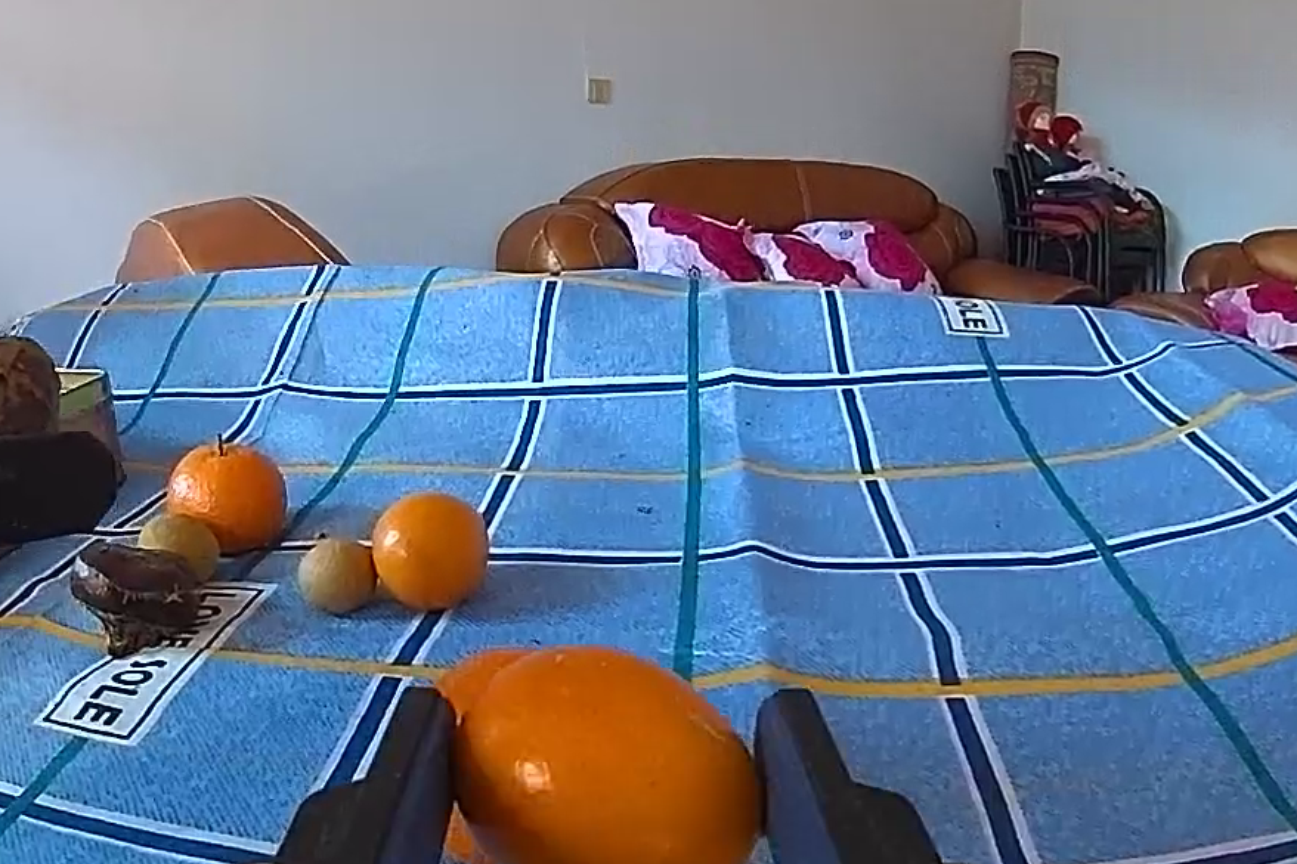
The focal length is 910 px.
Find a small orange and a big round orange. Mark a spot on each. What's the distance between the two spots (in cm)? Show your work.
Small orange: pixel (429, 545), depth ≈ 26.9 cm
Big round orange: pixel (601, 779), depth ≈ 10.3 cm
Difference in the image plane ≈ 5.4 cm
Depth difference = 26.9 - 10.3 = 16.6 cm
Total distance = sqrt(difference in the image plane^2 + depth difference^2) = sqrt(5.4^2 + 16.6^2) = 17.5 cm
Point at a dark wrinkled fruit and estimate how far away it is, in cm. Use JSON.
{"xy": [142, 592], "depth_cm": 24.1}
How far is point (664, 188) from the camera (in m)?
2.867
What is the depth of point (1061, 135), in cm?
353.5
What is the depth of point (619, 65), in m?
2.891
